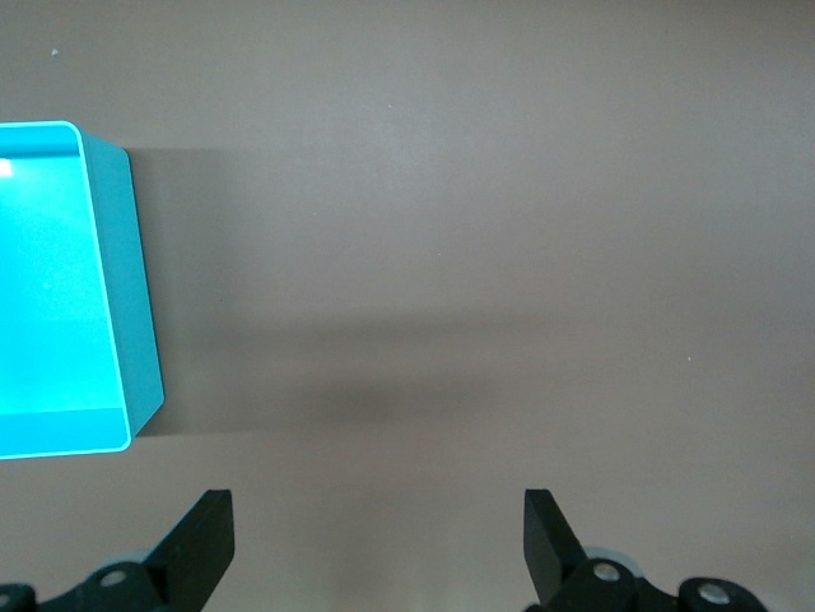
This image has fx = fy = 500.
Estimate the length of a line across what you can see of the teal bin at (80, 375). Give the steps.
Real size ≈ 32.3 cm
Edge pixels: (82, 131), (82, 453)
Apparent size = 453 − 131 = 322 px
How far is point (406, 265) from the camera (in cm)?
58.5
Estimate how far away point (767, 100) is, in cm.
56.7
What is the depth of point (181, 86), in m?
0.531
